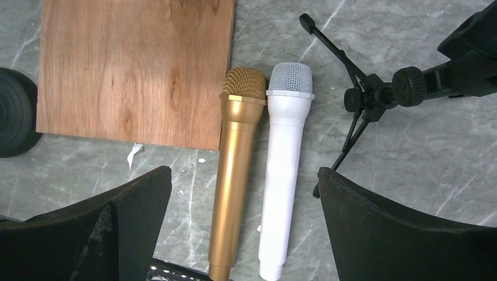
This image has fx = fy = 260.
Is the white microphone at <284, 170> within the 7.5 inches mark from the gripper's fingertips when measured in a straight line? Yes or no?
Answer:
Yes.
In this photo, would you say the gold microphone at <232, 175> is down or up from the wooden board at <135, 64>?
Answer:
Down.
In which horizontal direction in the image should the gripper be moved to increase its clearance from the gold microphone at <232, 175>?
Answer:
Right.
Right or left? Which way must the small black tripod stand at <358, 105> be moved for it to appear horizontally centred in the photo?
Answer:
Left.
